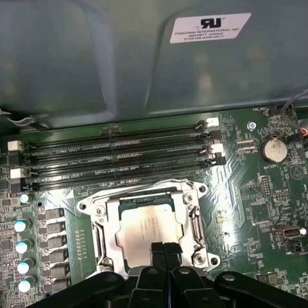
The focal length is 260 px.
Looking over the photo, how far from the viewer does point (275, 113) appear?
0.732ft

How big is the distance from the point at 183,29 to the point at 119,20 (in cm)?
2.7

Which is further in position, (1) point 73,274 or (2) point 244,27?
(1) point 73,274

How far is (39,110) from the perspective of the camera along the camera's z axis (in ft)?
0.563

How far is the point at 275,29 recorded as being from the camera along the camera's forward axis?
11.2 centimetres

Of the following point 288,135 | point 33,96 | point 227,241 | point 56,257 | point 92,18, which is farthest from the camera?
point 288,135

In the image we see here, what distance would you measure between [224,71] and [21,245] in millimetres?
177

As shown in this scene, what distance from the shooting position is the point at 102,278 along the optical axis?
10.5 centimetres

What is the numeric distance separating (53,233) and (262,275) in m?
0.164

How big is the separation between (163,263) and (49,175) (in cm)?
11.2

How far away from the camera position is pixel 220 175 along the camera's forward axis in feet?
0.686

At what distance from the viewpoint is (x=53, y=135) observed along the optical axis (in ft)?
0.648

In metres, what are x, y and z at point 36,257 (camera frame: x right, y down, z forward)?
(-0.086, 0.076, 0.183)

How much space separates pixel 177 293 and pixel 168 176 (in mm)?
107

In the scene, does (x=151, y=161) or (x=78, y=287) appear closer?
(x=78, y=287)

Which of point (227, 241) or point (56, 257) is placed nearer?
point (56, 257)

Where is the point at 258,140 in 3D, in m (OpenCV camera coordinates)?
(0.088, -0.011, 0.217)

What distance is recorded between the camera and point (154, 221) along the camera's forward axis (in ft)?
0.621

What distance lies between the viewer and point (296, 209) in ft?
0.696

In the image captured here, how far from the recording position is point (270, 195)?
211 millimetres

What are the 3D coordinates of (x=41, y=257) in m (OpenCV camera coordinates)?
(-0.083, 0.076, 0.183)

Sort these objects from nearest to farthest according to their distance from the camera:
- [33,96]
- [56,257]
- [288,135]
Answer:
[33,96], [56,257], [288,135]

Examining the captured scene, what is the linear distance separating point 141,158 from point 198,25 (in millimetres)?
117
